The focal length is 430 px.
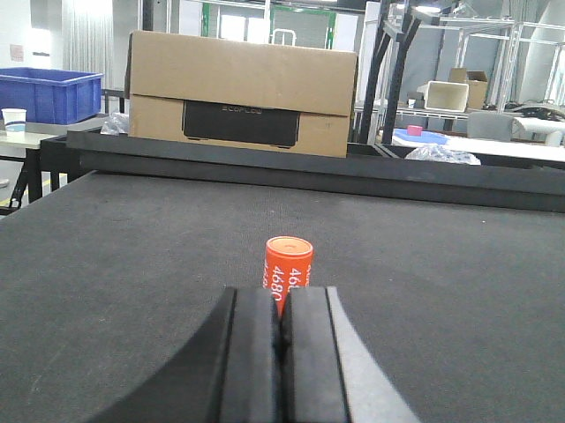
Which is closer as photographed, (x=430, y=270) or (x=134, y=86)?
(x=430, y=270)

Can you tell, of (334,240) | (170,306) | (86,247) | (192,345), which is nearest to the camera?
(192,345)

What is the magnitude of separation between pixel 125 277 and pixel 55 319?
0.099m

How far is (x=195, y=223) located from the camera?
2.208 feet

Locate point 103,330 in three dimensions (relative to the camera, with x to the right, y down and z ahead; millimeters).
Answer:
(-150, 124, 394)

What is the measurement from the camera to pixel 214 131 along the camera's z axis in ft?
2.927

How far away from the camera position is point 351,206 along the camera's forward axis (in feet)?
2.715

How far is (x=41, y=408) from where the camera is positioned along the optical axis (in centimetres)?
30.1

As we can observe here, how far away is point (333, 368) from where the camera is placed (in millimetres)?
77

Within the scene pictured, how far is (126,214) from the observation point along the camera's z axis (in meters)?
0.687

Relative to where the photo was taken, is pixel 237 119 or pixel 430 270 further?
pixel 237 119

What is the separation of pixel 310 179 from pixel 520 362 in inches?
21.67

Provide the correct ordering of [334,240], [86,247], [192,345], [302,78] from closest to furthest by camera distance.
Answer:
[192,345] < [86,247] < [334,240] < [302,78]

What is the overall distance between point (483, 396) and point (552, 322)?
185 mm

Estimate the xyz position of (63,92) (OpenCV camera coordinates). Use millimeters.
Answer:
(-641, -308, 1352)

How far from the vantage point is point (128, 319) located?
413 mm

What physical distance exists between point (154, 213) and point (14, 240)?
0.656 ft

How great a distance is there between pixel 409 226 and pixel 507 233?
17.4 centimetres

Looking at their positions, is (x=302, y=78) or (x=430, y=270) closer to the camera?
(x=430, y=270)

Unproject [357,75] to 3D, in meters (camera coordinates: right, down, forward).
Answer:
(0.181, -0.249, 0.930)

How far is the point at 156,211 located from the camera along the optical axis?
708 mm

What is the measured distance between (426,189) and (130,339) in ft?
2.309

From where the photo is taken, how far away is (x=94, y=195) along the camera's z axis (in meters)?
0.773
